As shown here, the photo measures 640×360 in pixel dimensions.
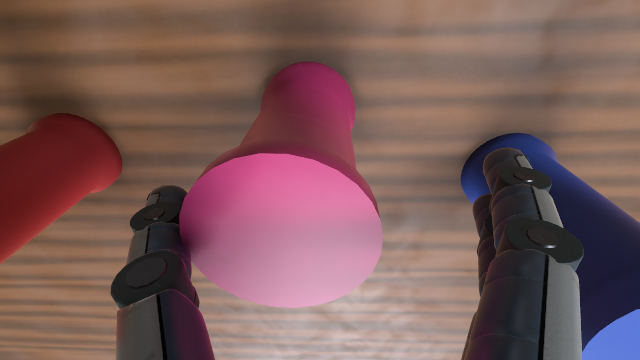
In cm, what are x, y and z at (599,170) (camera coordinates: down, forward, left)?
(-0.7, 21.9, -20.4)

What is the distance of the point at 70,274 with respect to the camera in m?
0.30

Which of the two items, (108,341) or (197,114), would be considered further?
(108,341)

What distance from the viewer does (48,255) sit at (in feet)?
0.94

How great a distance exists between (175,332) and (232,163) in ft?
0.13

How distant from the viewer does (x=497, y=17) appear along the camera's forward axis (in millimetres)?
171

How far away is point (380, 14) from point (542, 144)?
0.14 m

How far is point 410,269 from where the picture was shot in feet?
0.92

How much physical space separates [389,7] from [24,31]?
0.728 ft

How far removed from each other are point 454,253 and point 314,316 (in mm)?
159

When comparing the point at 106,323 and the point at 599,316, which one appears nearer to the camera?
the point at 599,316

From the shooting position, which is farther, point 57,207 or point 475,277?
point 475,277

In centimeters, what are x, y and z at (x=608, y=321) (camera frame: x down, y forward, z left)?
(5.1, 10.7, -10.3)

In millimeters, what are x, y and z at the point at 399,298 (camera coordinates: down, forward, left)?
(119, 301, -80)

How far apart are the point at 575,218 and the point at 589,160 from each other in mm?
110

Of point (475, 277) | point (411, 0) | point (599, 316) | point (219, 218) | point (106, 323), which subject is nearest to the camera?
point (219, 218)

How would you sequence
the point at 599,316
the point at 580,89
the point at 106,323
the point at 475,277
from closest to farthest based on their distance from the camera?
the point at 599,316
the point at 580,89
the point at 475,277
the point at 106,323

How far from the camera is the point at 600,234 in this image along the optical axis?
12.9 centimetres

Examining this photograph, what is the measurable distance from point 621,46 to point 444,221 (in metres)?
0.15

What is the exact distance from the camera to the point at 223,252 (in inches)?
3.74

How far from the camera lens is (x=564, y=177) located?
0.17 meters

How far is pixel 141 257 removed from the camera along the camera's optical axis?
82 millimetres

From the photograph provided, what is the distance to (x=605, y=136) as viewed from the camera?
0.674 ft
